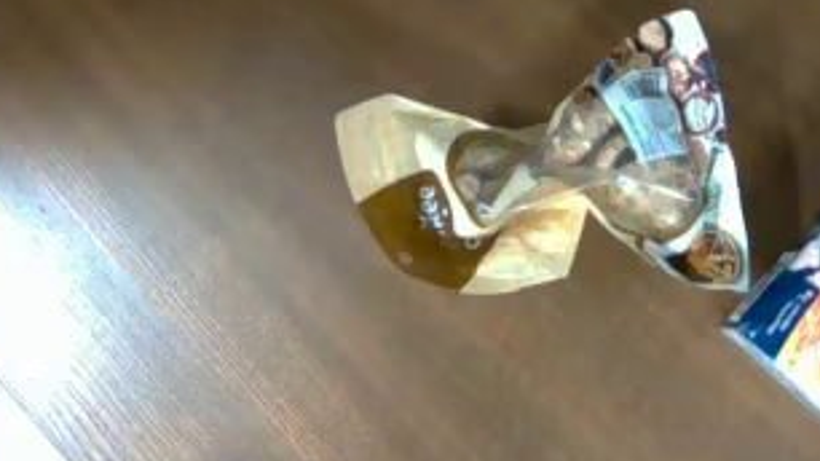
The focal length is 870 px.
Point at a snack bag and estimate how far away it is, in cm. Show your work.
Location: (481, 194)
Edge pixels: (371, 228), (726, 146)
Size in pixels = √((726 - 371)² + (228 - 146)²) = 364 px
Actual size ≈ 18.4 cm
Distance = focal length × actual size / size in pixels = 870 × 18.4 / 364 = 44.0 cm
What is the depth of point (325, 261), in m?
0.494
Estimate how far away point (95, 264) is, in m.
0.511
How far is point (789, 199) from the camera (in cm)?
46.8
